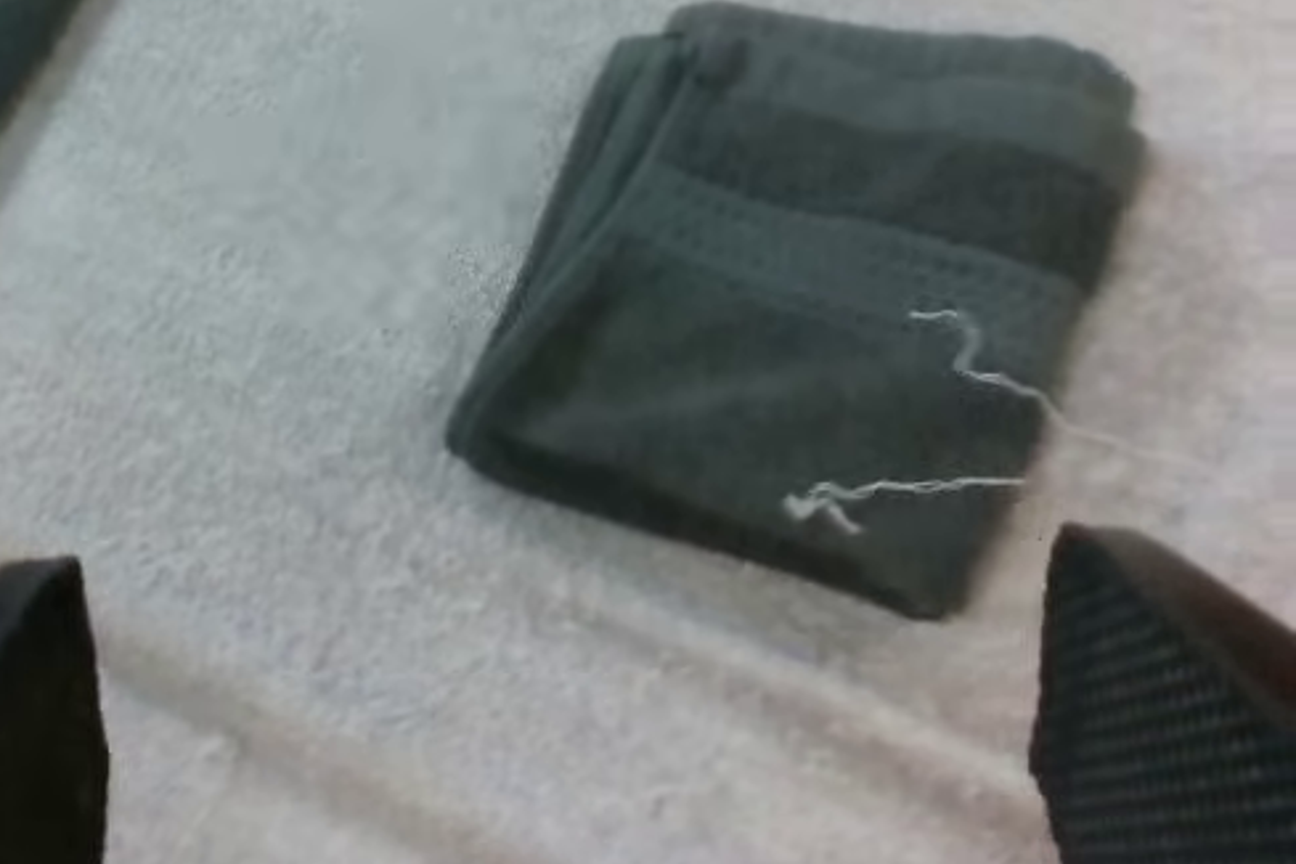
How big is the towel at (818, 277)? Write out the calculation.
Real size: about 15.3 cm
Edge pixels: (559, 175), (1057, 371)
Apparent size = sqrt((1057 - 559)^2 + (371 - 175)^2) = 535 px
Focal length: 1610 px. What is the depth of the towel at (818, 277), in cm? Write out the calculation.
Distance = focal length * real size / apparent size = 1610 * 15.3 / 535 = 46.0 cm
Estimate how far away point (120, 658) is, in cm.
46.6
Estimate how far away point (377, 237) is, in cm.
50.4
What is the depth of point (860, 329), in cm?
42.6
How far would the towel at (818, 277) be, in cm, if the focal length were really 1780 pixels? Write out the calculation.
Distance = focal length * real size / apparent size = 1780 * 15.3 / 535 = 50.9 cm
